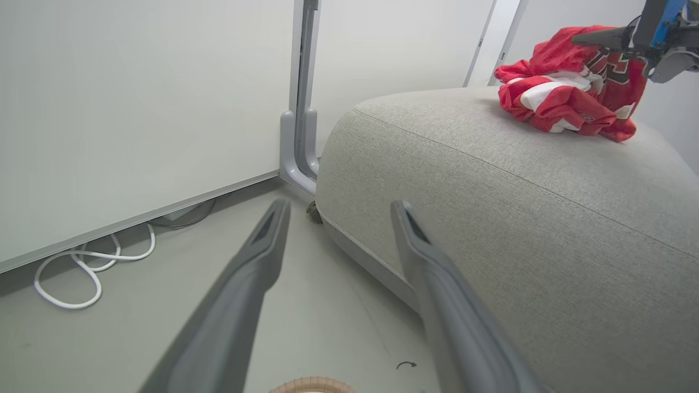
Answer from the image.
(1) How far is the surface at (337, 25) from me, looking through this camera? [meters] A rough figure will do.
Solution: ~0.66 m
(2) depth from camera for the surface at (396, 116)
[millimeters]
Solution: ~411 mm
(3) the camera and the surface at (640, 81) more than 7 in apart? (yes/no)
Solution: Yes
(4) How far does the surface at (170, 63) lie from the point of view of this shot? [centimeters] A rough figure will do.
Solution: ~44 cm
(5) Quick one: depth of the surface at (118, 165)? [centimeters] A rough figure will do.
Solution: ~45 cm
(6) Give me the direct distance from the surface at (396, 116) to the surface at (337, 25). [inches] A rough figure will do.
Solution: ~16 in
